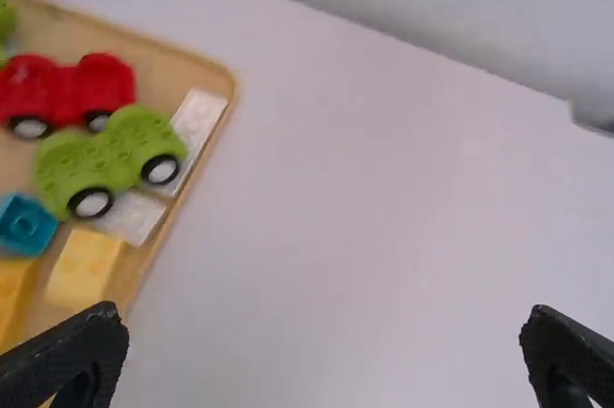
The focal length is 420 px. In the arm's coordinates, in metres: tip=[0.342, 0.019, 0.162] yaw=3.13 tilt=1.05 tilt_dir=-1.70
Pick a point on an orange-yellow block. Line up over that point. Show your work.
Orange-yellow block: pixel (84, 267)
Spot straight below the gripper: (260, 401)
Gap right in the picture: about -0.114 m
Gap up in the picture: about 0.069 m
Picture right, in the arm's axes = (cos(yaw), sin(yaw)) = (cos(3.13), sin(3.13)) = (-1.000, 0.012)
Picture up, in the arm's axes = (-sin(yaw), cos(yaw)) = (-0.012, -1.000)
Move = gap right * picture right + gap up * picture up = -0.114 * (-1.000, 0.012) + 0.069 * (-0.012, -1.000) = (0.113, -0.070) m
Goal = tip + move = (0.342, 0.019) + (0.113, -0.070) = (0.455, -0.051) m
Length of the move = sqrt(0.113^2 + (-0.070)^2) = 0.133 m
Already lined up (within 0.02 m)? 0.133 >= 0.02, so no
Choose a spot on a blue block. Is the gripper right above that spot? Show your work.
Blue block: pixel (18, 226)
Spot straight below the gripper: (260, 401)
Gap right in the picture: about -0.160 m
Gap up in the picture: about 0.093 m
Picture right, in the arm's axes = (cos(yaw), sin(yaw)) = (cos(3.13), sin(3.13)) = (-1.000, 0.012)
Picture up, in the arm's axes = (-sin(yaw), cos(yaw)) = (-0.012, -1.000)
Move = gap right * picture right + gap up * picture up = -0.160 * (-1.000, 0.012) + 0.093 * (-0.012, -1.000) = (0.159, -0.095) m
Goal = tip + move = (0.342, 0.019) + (0.159, -0.095) = (0.501, -0.076) m
Length of the move = sqrt(0.159^2 + (-0.095)^2) = 0.185 m
Lined up (within 0.02 m)? 0.185 >= 0.02, so no
